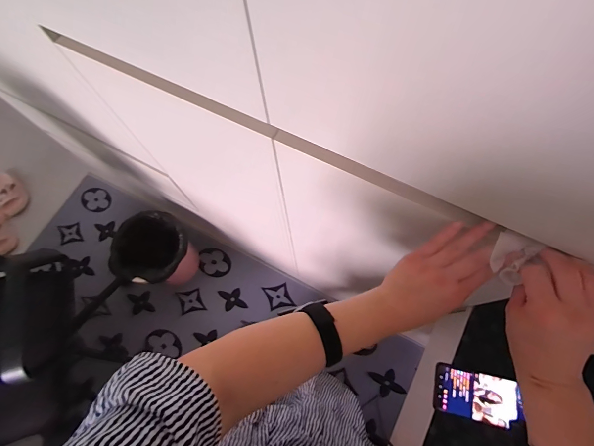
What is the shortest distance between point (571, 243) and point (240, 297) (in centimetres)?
134.1

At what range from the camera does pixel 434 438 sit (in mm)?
547

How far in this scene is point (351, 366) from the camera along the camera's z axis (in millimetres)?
1373

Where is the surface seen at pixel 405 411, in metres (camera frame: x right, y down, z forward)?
(0.236, 0.409, 0.706)

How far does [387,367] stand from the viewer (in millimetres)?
1364

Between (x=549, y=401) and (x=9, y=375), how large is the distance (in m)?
1.09

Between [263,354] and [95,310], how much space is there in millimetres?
1477

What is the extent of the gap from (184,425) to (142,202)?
1738mm

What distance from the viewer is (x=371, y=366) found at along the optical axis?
1377 mm

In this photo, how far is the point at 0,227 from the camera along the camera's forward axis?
1816mm

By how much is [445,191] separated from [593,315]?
0.618ft

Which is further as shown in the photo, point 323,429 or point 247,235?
point 247,235

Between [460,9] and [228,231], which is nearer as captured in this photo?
[460,9]

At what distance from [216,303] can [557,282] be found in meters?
1.39

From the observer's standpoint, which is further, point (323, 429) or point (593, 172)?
point (323, 429)

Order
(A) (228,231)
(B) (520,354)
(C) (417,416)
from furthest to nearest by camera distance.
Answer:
(A) (228,231), (C) (417,416), (B) (520,354)

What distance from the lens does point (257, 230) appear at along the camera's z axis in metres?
1.41

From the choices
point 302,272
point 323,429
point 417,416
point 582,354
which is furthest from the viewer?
point 302,272

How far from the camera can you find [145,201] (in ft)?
5.76

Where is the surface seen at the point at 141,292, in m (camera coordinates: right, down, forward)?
(-0.757, 0.339, 1.571)

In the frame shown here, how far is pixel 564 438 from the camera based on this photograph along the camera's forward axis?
29.9 cm

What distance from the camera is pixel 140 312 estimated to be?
5.039ft

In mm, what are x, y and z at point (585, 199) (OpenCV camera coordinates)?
(289, -24, 326)
